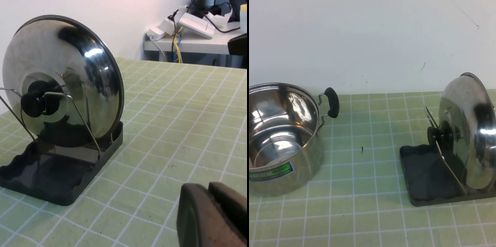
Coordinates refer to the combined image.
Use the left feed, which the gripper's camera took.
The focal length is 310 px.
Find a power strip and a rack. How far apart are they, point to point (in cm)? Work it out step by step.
Power strip: at (185, 23), depth ≈ 123.0 cm
Rack: at (47, 172), depth ≈ 51.3 cm
Difference across the image ≈ 67.3 cm
Depth difference = 123.0 - 51.3 = 71.7 cm
Total distance = √(difference across the image² + depth difference²) = √(67.3² + 71.7²) = 98.3 cm
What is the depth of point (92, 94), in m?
0.44
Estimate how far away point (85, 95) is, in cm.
44.2
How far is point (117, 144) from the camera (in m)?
0.57
